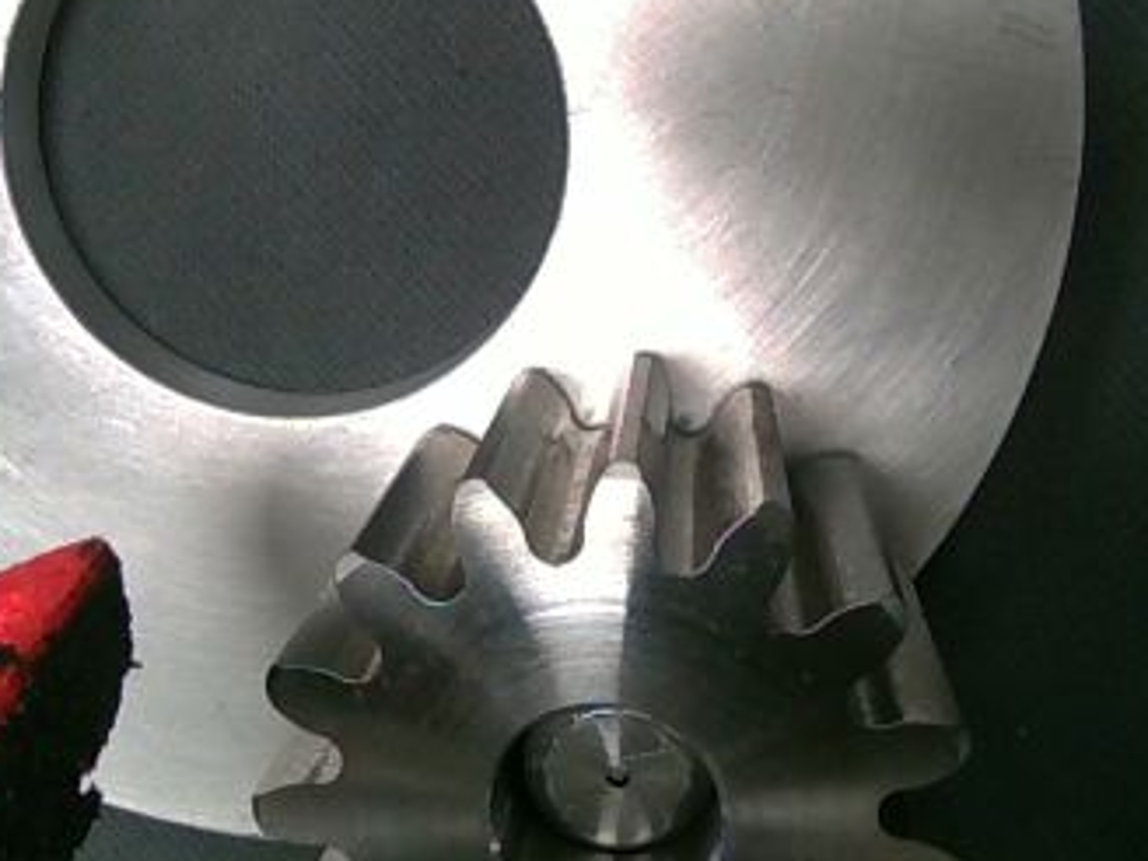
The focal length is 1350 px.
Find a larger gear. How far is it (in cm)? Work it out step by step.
Location: (617, 687)
Edges: (299, 724), (957, 724)
Size in pixels = 957 - 299 = 658 px
Real size ≈ 4.6 cm
Depth = focal length × real size / size in pixels = 1350 × 4.6 / 658 = 9.4 cm
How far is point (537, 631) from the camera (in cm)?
9.4
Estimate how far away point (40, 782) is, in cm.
8.1
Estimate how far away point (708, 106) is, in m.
0.115
